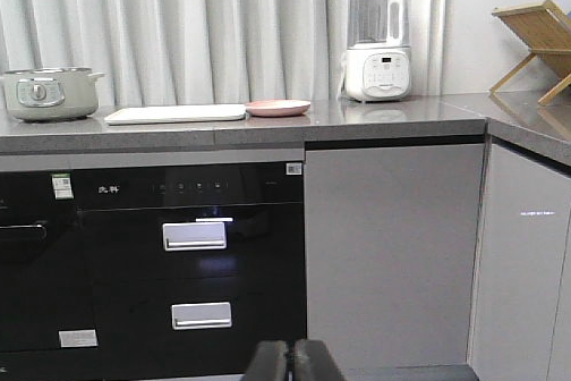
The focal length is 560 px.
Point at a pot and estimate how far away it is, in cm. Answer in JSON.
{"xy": [39, 94], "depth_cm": 153.3}
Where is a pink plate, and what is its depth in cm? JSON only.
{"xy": [273, 107], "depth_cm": 164.6}
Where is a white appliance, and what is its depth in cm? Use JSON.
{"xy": [378, 50], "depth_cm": 176.1}
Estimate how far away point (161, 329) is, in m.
1.60
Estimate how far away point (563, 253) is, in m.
1.08
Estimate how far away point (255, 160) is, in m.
1.44
